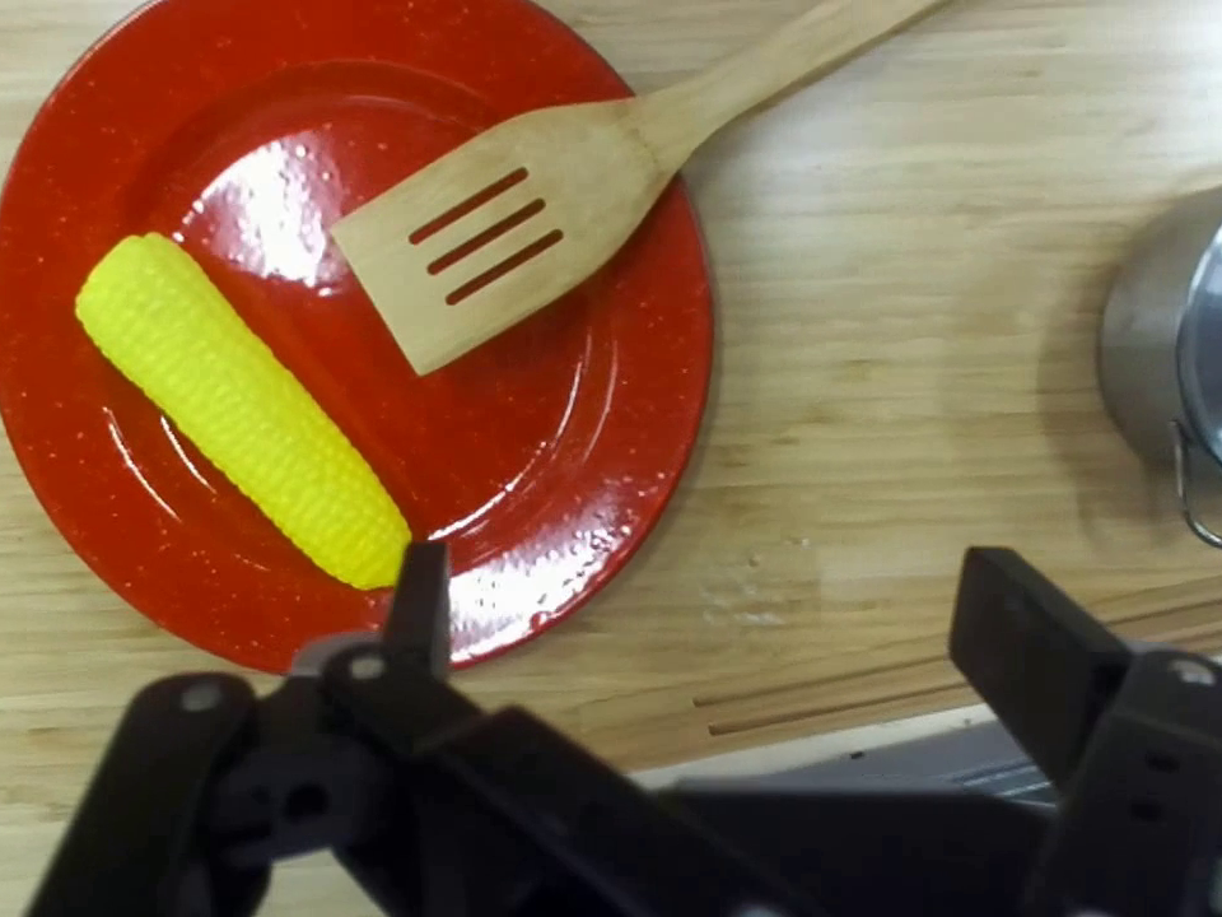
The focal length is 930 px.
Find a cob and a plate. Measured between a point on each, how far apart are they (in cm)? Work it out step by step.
Cob: pixel (242, 415), depth: about 31.1 cm
Plate: pixel (632, 422), depth: about 33.8 cm
Gap in the image plane: about 13.3 cm
Depth gap = 33.8 - 31.1 = 2.7 cm
Distance = sqrt(gap in the image plane^2 + depth gap^2) = sqrt(13.3^2 + 2.7^2) = 13.6 cm
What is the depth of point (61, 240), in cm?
32.6
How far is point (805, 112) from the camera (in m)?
0.34
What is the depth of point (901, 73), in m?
0.33
